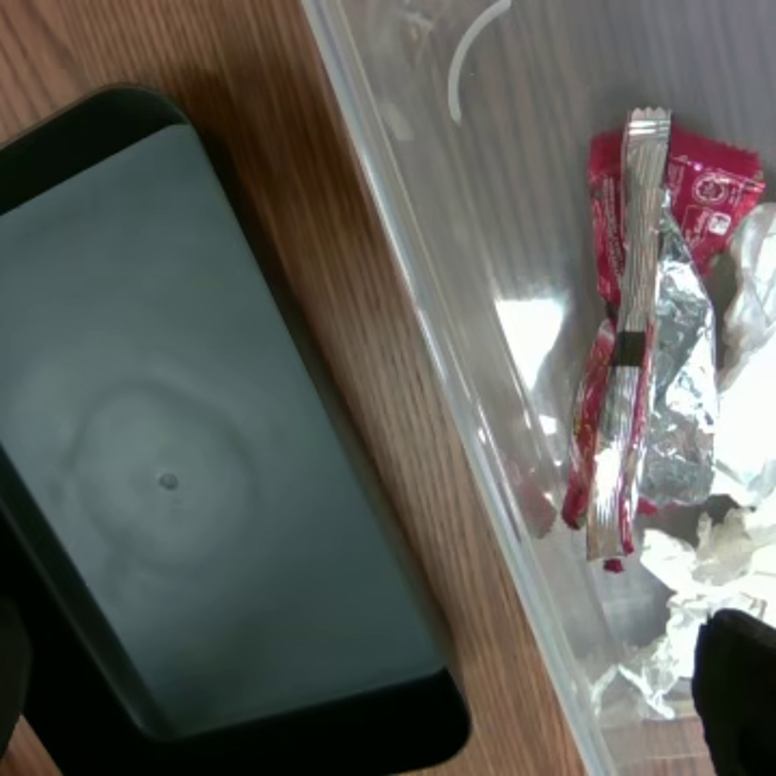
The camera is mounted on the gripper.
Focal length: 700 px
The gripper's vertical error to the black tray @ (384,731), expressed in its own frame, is 7.7 inches down.
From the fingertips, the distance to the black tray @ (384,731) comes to 9.4 inches.
